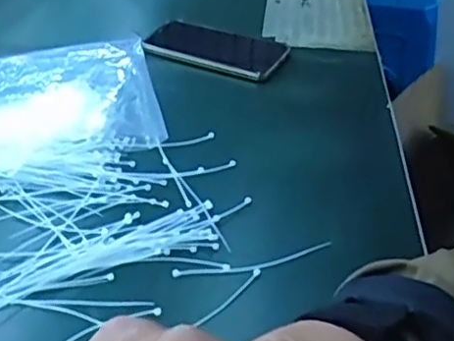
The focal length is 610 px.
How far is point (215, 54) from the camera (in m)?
0.694
